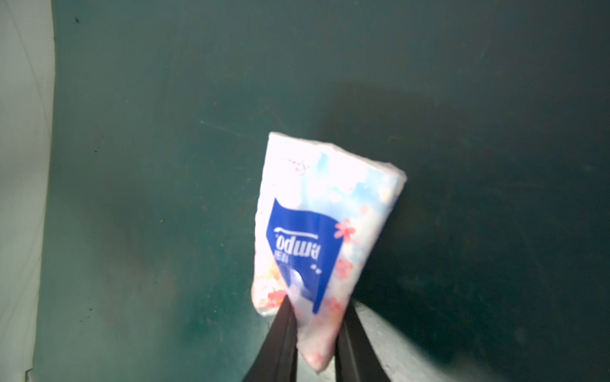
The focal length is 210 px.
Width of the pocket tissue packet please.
1.8 in
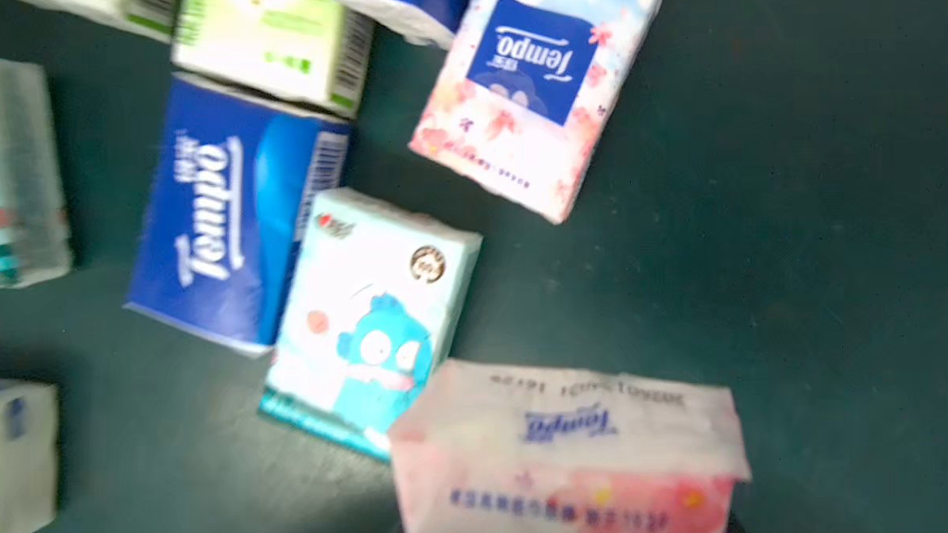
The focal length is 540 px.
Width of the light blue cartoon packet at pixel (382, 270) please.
2.2 in
